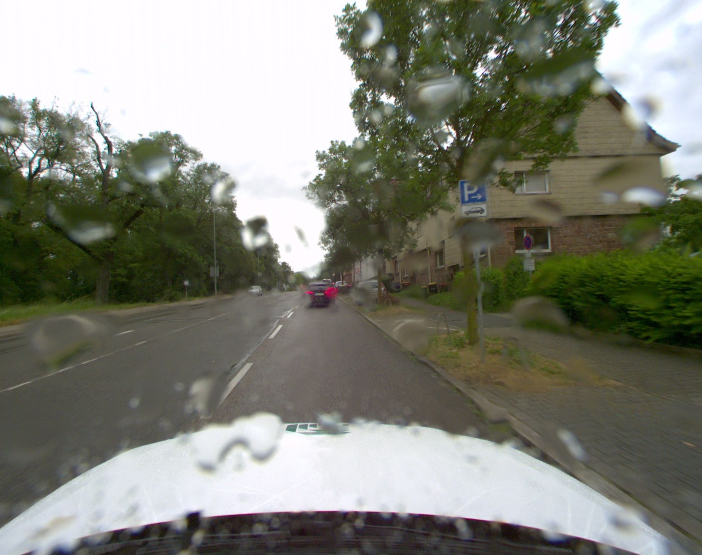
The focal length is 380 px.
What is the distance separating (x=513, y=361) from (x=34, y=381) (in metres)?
7.55

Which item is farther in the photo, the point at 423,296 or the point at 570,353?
the point at 423,296

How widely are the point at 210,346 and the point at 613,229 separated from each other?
1910 centimetres

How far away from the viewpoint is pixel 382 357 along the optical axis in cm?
772

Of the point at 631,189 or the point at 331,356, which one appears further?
the point at 631,189

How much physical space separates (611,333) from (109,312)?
24.7 meters

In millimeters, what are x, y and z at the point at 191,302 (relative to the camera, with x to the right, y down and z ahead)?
(-15418, 2316, 35411)

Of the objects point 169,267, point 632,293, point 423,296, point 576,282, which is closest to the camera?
point 632,293

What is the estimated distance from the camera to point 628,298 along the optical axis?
312 inches

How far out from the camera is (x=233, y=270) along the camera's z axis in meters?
61.0

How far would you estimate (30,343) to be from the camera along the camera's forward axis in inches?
412

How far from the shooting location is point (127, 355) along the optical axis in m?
7.53

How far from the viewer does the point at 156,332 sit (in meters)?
11.4

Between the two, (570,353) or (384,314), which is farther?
(384,314)

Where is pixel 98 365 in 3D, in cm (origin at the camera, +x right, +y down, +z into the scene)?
(-468, 161, 664)

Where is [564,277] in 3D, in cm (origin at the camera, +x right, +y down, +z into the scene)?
(488, 0, 953)

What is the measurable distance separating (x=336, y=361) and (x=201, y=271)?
42113 mm

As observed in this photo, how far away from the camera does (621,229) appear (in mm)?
19425

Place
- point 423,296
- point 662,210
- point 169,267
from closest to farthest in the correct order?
point 662,210 → point 423,296 → point 169,267

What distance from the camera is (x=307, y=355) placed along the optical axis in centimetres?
780

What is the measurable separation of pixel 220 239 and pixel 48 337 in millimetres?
43655

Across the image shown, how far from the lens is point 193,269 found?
45.3 meters

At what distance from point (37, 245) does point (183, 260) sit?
547 inches
